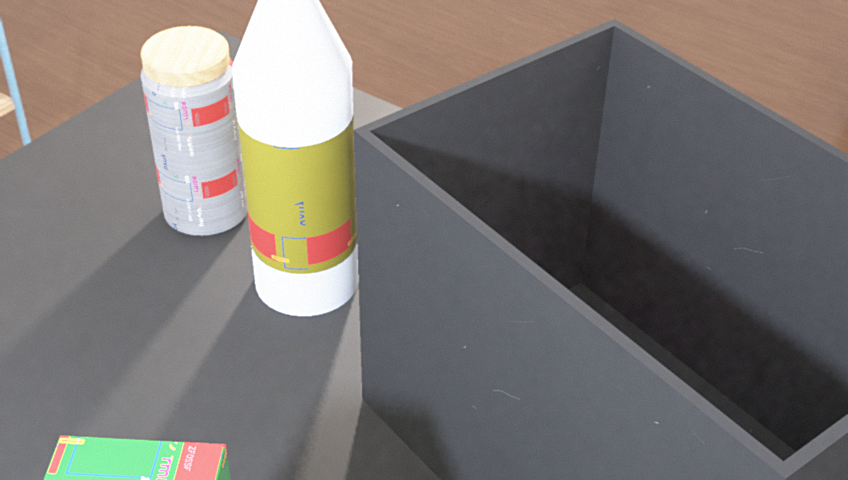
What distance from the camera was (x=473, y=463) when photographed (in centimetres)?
70.7

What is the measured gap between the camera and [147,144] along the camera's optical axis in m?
1.02

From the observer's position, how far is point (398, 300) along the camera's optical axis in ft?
2.30

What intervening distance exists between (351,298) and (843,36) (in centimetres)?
207.1

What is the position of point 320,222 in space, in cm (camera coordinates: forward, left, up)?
(81.2, 7.0, 1.2)

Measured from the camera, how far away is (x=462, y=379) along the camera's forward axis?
676mm

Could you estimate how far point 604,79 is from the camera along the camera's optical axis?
0.77 m

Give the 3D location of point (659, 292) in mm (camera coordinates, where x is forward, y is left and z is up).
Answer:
(819, -160, -36)

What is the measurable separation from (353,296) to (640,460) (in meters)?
0.36

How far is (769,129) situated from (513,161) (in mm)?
160

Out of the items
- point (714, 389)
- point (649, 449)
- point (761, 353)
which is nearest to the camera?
point (649, 449)

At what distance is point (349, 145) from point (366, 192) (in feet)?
0.41

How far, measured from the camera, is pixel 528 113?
0.74 metres

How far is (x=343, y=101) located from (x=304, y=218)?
0.09 meters

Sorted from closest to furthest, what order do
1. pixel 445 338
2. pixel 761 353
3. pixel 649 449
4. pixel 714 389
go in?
pixel 649 449
pixel 445 338
pixel 761 353
pixel 714 389

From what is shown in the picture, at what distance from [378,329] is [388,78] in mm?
1797

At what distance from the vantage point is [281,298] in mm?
858

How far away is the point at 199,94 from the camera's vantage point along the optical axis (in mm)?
841

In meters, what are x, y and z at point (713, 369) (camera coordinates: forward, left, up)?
(0.805, -0.194, -0.087)

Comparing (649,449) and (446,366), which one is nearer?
(649,449)

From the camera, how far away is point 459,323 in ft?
2.14

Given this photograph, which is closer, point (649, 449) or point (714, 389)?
point (649, 449)
